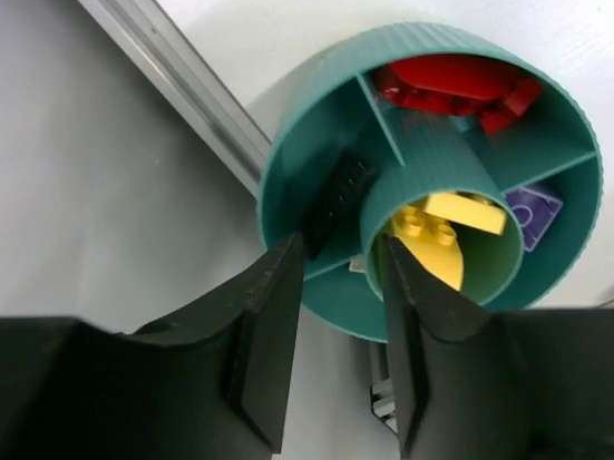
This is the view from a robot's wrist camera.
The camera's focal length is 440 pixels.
Q: Tell me the along-axis distance from the gripper's tips to the pale purple lego at (533, 213). A rough figure will do. Say it as you would aloud.
A: five centimetres
Q: How far do I need to slide sideways to line up with the aluminium rail at (145, 37)? A rough figure will do. Say it as you would aloud.
A: left: thirteen centimetres
Q: The pale purple lego at (533, 213) - right of the hand or not?
A: yes
Q: Say whether the arm needs to shift left or right to align with the teal bowl at (557, 126).
A: right
